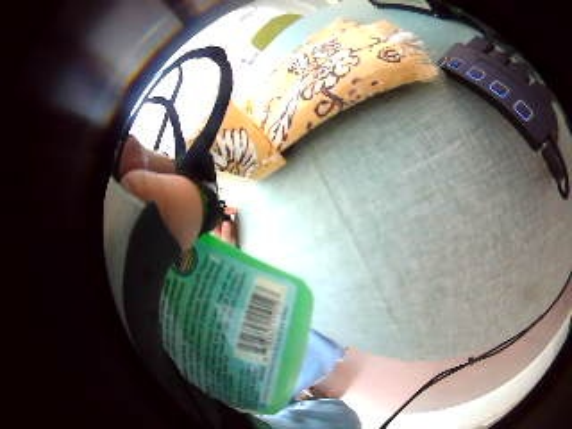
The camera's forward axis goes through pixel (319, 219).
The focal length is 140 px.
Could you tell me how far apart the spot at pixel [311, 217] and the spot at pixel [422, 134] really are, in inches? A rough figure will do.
Approximately 5 inches

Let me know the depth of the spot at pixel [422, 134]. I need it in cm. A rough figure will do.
Approximately 7 centimeters

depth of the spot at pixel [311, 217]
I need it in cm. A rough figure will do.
Approximately 15 centimeters

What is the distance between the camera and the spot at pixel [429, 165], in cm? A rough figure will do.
Approximately 7 centimeters

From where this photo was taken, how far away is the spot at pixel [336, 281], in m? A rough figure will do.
Approximately 0.14 meters

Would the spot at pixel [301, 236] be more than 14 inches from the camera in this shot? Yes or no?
No

